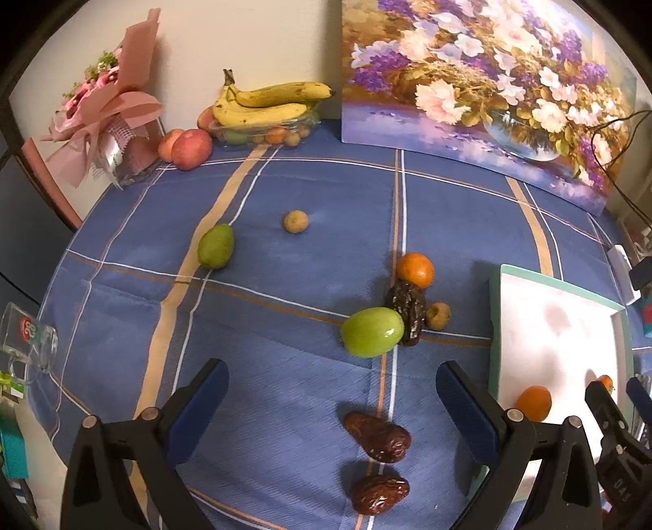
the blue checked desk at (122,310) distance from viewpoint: 0.232 m
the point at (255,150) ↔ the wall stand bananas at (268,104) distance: 0.087 m
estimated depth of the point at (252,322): 0.224 m
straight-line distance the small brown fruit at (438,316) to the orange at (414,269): 0.047 m
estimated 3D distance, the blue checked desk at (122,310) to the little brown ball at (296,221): 0.247 m
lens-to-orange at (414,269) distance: 0.216 m
